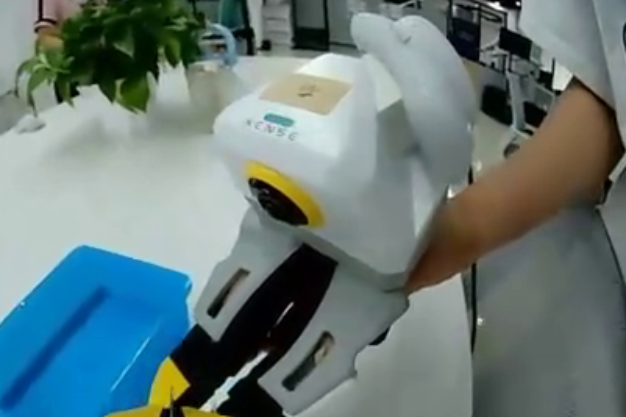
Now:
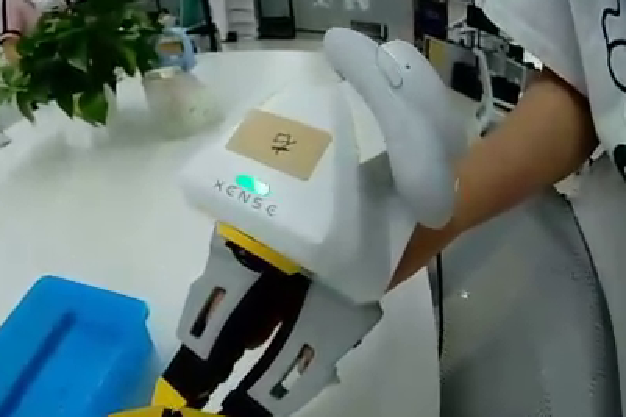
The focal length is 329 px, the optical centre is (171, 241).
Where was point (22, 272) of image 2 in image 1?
[52, 247]
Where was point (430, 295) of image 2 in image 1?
[463, 300]
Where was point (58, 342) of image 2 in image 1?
[88, 315]
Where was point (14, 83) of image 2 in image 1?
[56, 64]
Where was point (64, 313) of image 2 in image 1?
[98, 285]
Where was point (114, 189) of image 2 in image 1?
[152, 174]
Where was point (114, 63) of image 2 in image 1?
[158, 53]
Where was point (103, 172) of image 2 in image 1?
[141, 158]
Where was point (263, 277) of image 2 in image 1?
moved
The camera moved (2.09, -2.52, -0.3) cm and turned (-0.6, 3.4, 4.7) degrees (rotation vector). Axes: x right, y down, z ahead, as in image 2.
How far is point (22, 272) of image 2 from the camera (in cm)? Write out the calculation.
Match in image 1: (52, 247)
Lens distortion: too large to triangulate
Depth by eye: about 40.3 cm
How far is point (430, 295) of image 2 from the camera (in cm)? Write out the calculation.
Match in image 1: (463, 300)
Lens distortion: too large to triangulate
Depth by eye: about 25.3 cm
